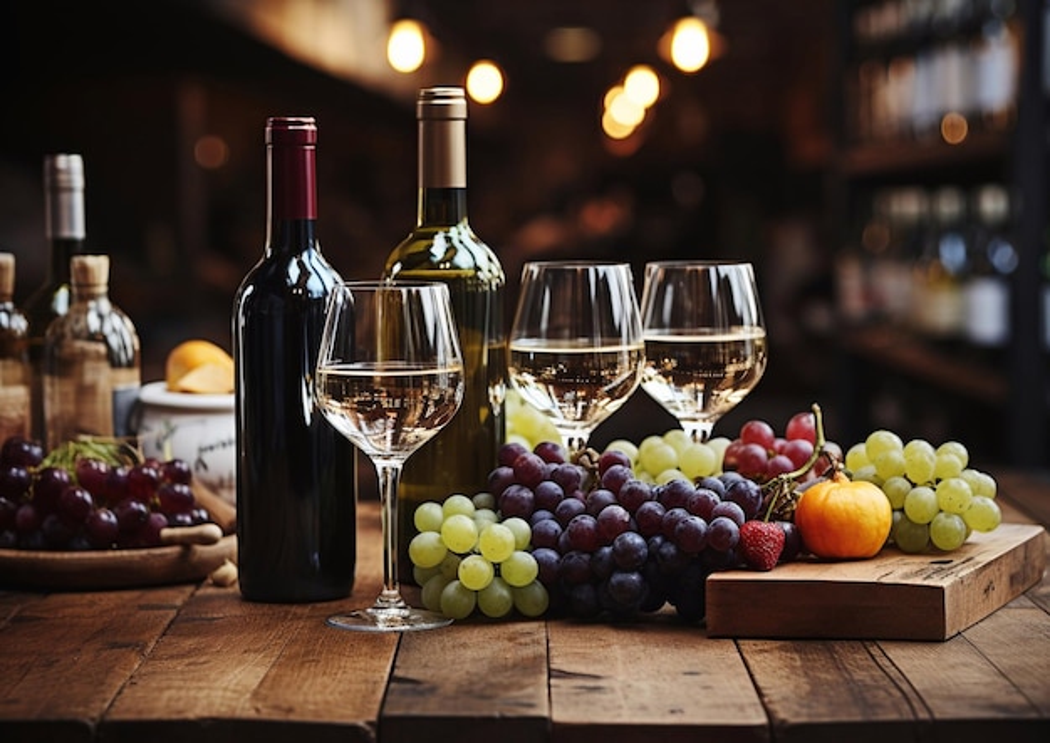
Along the viewing direction, how far away is the white ceramic pot @ 192,433 (cm)? Answer: It's 162 cm away.
I'm checking: the bunch of purple grapes @ 623,530 further than 210 cm from the camera? (Y/N) Answer: N.
From the camera, how far is the point at 430,155 (cm)? Answer: I'd estimate 149 cm.
How far is the white ceramic pot @ 192,433 to the bottle with red foil capsule @ 280,400 (cm)? Answer: roughly 18 cm
Looking at this photo, what's the depth of the bottle with gold foil capsule @ 472,312 (cm)? Answer: Close to 151 cm.
I'd like the distance from the camera to the wine glass @ 388,403. Answer in cm. Answer: 136 cm.
Kindly provide the distance between the bottle with gold foil capsule @ 472,312 and the wine glass @ 388,403. Answer in cm. Answer: Looks like 17 cm.
